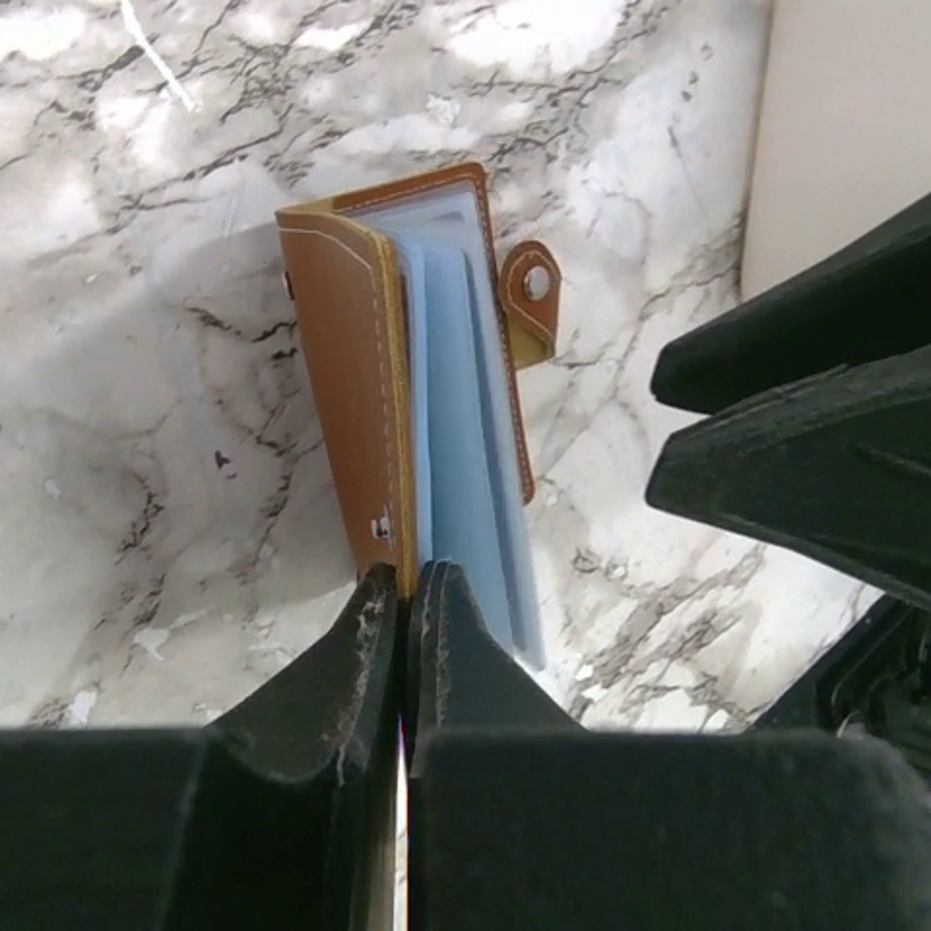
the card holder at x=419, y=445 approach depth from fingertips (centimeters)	0.8
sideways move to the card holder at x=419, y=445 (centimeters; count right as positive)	0.1
